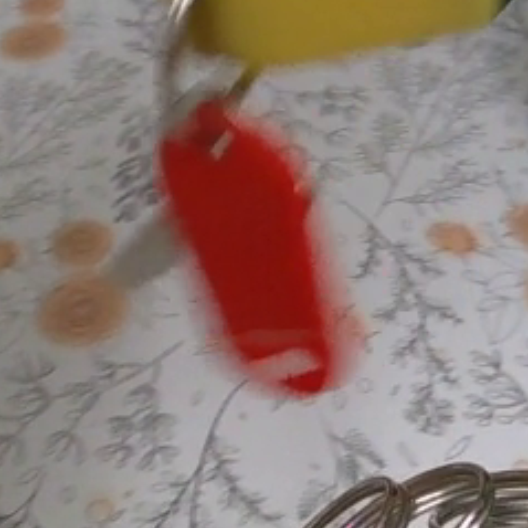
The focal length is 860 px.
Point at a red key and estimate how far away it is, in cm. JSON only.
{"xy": [230, 177], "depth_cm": 11.0}
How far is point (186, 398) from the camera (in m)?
0.333
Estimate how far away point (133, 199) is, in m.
0.407
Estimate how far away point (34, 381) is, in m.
0.345
